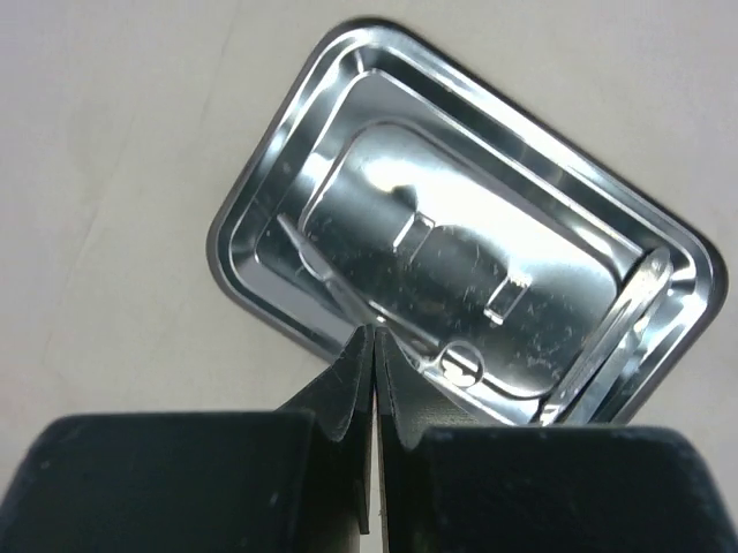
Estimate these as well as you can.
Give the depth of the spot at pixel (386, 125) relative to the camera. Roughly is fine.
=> Its depth is about 9 inches.
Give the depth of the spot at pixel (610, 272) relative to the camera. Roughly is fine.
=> Its depth is about 9 inches.
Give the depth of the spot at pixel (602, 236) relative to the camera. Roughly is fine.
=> Its depth is about 9 inches.
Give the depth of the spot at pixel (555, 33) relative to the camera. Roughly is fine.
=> Its depth is about 9 inches.
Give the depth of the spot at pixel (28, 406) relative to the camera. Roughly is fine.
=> Its depth is about 11 inches.
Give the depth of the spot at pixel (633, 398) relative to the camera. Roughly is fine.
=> Its depth is about 10 inches.
